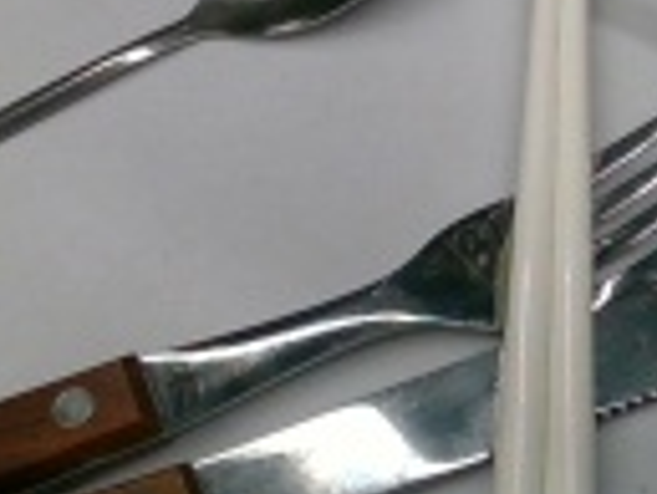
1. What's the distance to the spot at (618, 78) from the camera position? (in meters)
Around 0.192 meters.
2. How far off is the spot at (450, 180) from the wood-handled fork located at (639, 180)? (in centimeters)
It's about 2.8 centimeters.
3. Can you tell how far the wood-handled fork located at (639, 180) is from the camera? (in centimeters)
I'd say 17.5 centimeters.
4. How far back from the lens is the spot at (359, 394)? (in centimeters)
Somewhere near 16.0 centimeters.
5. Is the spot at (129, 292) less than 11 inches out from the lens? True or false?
True.
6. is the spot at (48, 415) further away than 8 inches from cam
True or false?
False.
